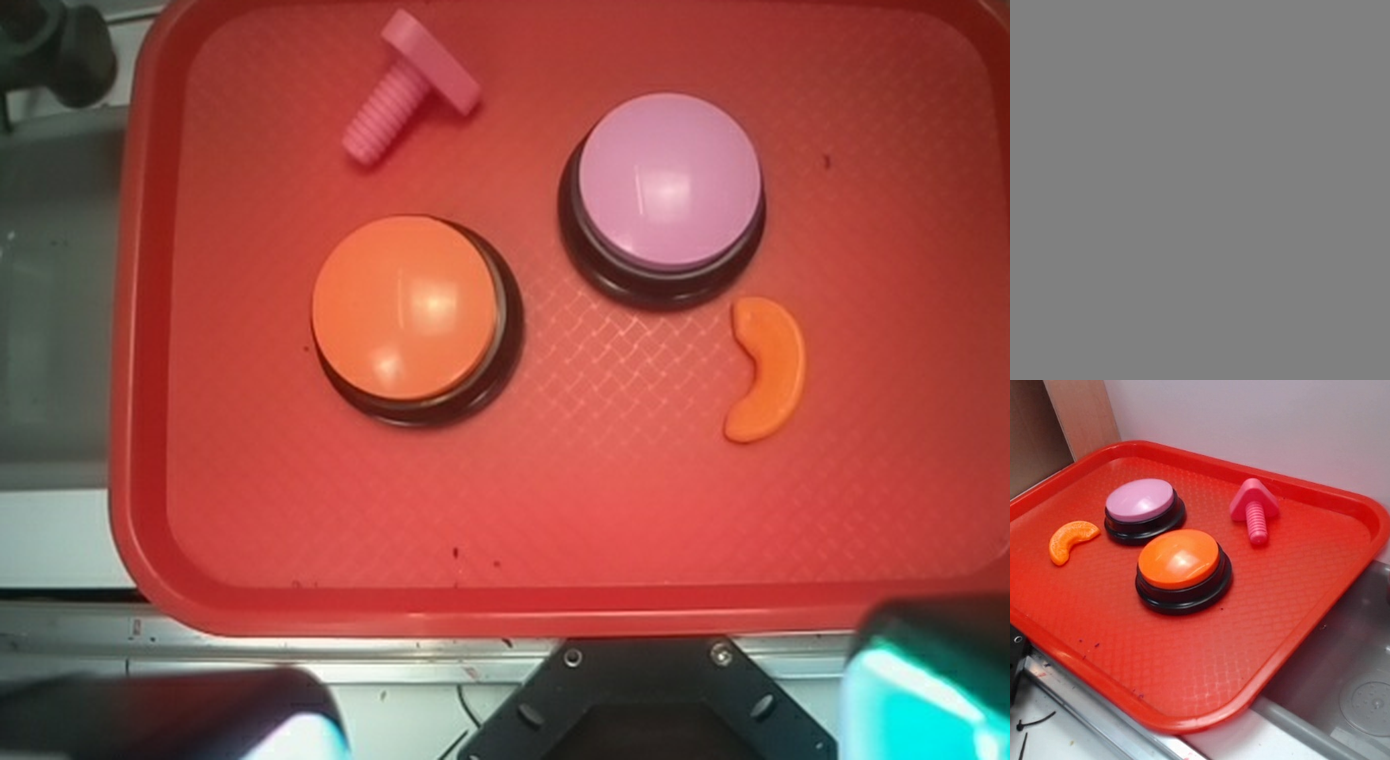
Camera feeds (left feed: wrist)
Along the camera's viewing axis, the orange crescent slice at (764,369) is 280 mm out.
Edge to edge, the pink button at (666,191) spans 72 mm.
